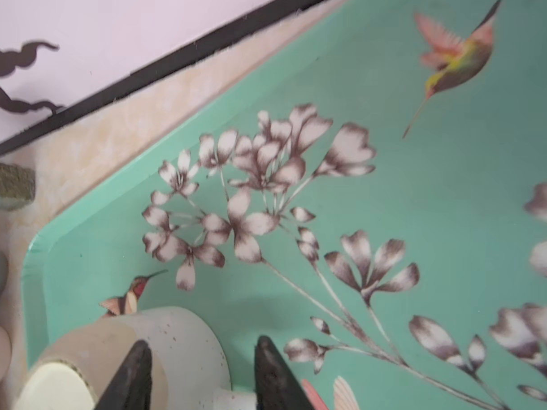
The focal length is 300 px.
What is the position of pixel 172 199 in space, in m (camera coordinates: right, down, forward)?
(-0.082, -0.004, 0.232)

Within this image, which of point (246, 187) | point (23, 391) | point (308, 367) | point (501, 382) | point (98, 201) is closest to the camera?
point (23, 391)

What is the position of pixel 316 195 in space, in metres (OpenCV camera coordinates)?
(0.024, -0.007, 0.202)

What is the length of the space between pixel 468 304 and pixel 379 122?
9.8cm

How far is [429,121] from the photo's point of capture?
191 millimetres

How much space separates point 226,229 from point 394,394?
0.403 ft

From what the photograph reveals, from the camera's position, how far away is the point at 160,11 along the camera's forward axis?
0.249 meters

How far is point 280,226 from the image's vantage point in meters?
0.205

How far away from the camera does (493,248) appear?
17.6cm

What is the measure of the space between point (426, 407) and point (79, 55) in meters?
0.372

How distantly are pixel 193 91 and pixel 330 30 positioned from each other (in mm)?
114

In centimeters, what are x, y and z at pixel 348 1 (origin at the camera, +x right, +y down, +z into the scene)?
(4.5, -12.2, 20.0)

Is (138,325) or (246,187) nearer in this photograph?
(138,325)

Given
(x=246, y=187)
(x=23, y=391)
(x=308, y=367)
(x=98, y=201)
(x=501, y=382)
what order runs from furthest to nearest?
(x=98, y=201), (x=246, y=187), (x=308, y=367), (x=501, y=382), (x=23, y=391)

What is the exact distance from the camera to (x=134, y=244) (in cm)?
23.7

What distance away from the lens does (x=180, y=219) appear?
0.745 feet

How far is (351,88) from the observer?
20.6 cm

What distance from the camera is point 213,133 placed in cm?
23.2

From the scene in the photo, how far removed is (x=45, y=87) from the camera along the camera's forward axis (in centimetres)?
29.3

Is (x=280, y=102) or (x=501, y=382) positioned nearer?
(x=501, y=382)

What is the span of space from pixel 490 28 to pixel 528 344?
148mm

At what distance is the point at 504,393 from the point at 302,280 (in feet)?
0.306

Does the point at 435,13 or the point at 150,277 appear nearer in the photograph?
the point at 435,13
